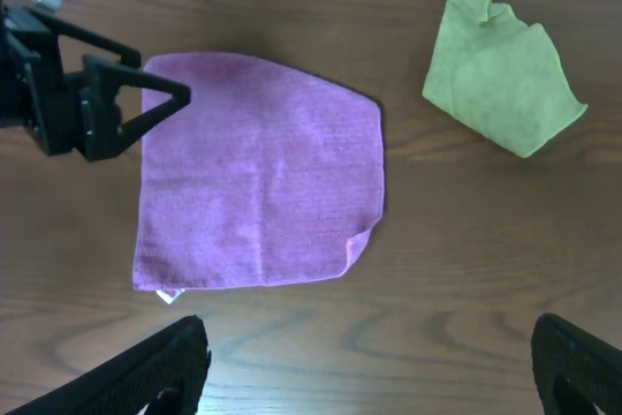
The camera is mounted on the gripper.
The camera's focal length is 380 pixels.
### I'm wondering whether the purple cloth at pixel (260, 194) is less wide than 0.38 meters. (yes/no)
Yes.

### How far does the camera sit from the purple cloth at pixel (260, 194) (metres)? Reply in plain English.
It's 0.444 meters away.

